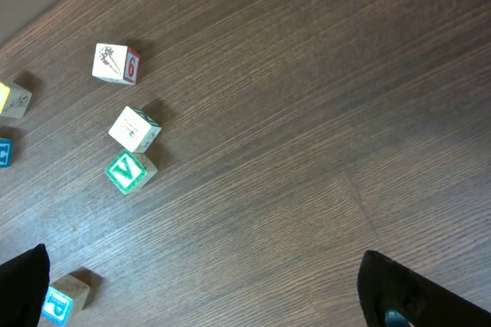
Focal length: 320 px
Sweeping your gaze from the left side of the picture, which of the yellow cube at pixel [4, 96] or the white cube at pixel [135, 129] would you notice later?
the white cube

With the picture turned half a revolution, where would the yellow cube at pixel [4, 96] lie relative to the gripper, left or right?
right

